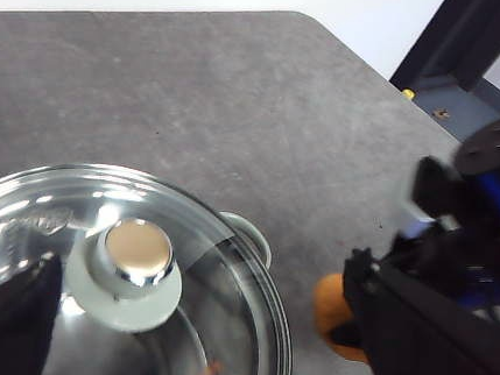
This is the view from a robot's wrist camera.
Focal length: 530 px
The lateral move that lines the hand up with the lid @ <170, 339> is 1.1 inches left.
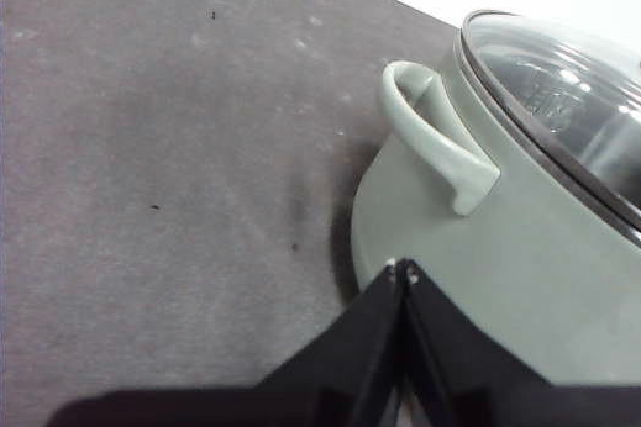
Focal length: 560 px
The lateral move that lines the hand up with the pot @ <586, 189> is 2.5 inches right.
